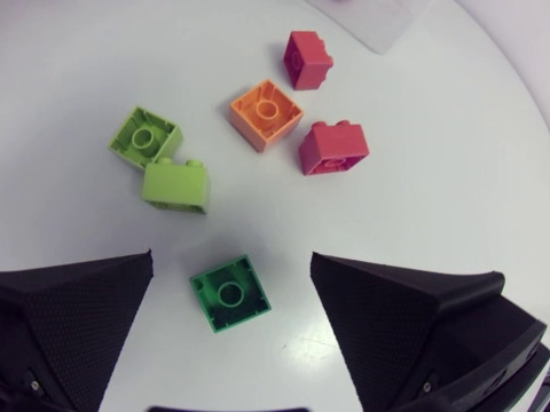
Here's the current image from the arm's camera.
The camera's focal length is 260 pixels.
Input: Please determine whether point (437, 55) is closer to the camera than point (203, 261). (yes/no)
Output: No.
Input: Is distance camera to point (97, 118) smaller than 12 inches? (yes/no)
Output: Yes.
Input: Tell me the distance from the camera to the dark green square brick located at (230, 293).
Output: About 5.1 inches.
